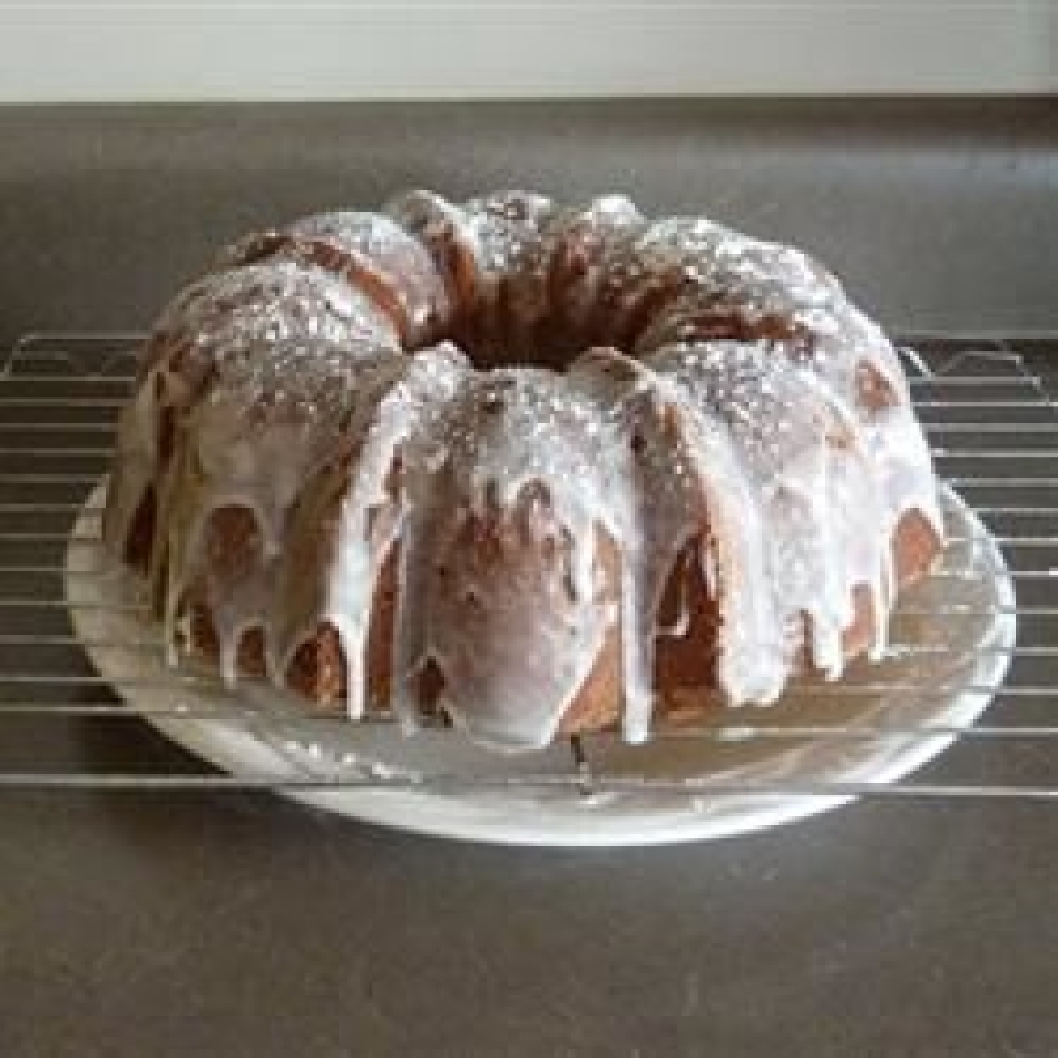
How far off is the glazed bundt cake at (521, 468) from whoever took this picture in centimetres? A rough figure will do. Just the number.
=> 102
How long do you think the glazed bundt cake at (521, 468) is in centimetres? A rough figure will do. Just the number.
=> 25
